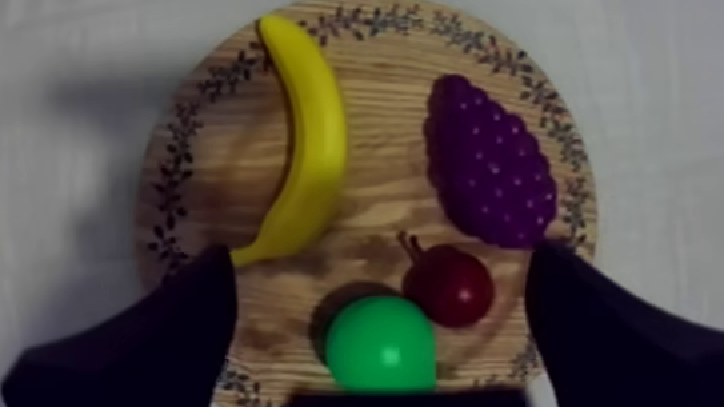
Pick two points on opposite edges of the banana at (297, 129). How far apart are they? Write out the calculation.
Actual span ~ 13.9 cm
Opposite edges: (283, 256), (309, 35)
Span in the image = sqrt((309 - 283)**2 + (256 - 35)**2) = 223 px
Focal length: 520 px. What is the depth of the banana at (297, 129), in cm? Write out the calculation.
Depth = focal length * actual span / span in the image = 520 * 13.9 / 223 = 32.4 cm
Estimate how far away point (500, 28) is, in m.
0.380
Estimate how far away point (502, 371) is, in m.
0.362
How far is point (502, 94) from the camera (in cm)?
36.0
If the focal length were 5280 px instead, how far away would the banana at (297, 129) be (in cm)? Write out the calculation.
Depth = focal length * actual span / span in the image = 5280 * 13.9 / 223 = 329.1 cm
